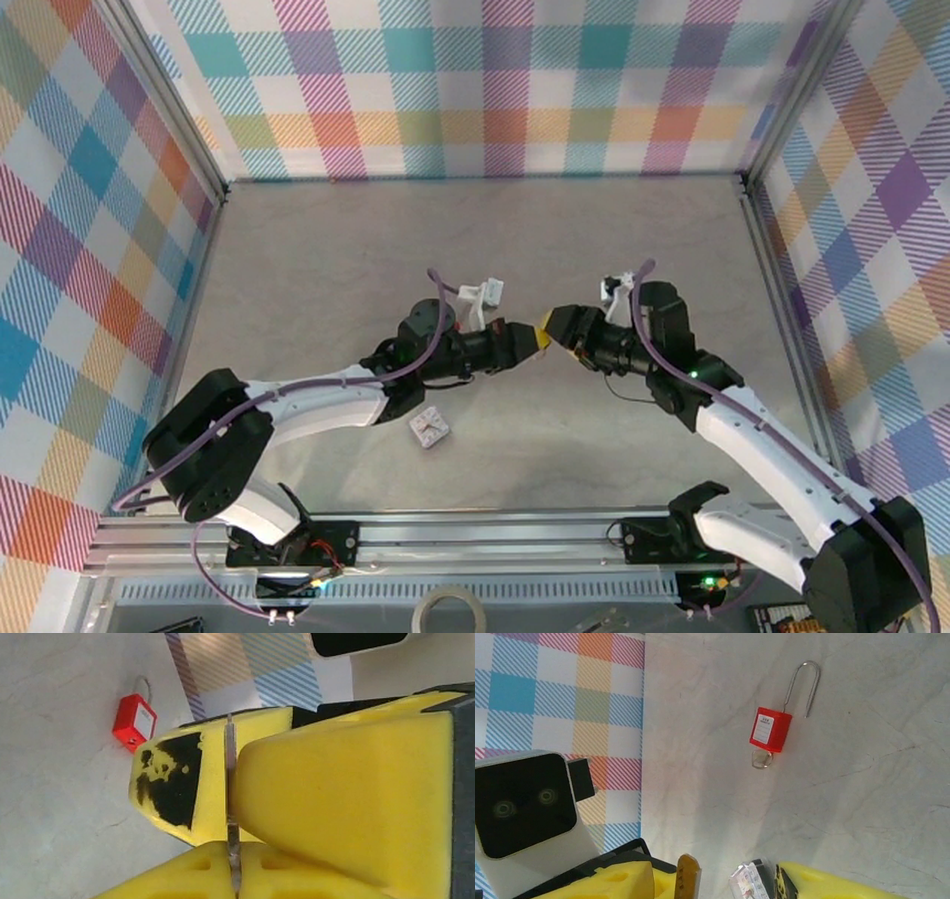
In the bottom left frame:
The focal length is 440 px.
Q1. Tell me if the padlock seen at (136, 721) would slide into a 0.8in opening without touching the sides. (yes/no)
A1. no

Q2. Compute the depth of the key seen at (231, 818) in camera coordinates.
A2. 8.0cm

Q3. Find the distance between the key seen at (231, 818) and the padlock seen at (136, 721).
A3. 34.5cm

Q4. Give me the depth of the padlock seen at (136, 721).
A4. 41.2cm

